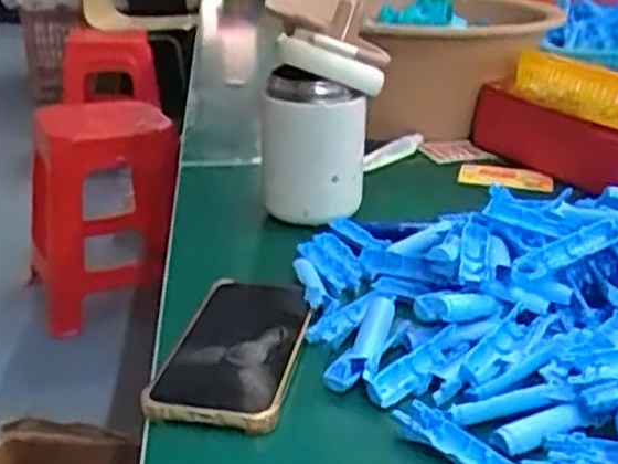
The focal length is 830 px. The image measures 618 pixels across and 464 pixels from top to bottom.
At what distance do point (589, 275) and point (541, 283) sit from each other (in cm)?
4.1

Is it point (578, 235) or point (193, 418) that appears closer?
point (193, 418)

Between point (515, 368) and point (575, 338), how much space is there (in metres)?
0.047

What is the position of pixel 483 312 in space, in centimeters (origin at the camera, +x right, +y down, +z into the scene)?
(11.4, 5.2, 54.0)

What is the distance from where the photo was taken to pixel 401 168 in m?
0.920

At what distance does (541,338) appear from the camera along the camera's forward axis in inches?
19.77

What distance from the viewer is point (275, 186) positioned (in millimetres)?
702

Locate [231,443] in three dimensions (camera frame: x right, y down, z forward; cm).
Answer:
(-4.2, 11.3, 44.5)

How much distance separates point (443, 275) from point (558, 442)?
0.534ft

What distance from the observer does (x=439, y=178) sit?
89.5 cm

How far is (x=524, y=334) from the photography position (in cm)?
51.3

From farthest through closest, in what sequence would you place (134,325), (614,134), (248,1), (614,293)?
(248,1) > (134,325) > (614,134) > (614,293)

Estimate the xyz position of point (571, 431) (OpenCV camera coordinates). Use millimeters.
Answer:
(136, 103, 430)

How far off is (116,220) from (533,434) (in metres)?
2.300

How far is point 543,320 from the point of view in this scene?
0.521 m

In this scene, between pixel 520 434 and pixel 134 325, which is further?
pixel 134 325

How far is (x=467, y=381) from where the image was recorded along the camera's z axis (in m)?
0.474

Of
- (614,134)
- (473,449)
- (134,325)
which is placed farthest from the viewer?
(134,325)

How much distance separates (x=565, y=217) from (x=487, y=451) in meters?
0.243

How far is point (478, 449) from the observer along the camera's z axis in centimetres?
41.8

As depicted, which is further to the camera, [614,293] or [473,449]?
[614,293]

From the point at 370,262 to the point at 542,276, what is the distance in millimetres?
127

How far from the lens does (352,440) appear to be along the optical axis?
455 millimetres
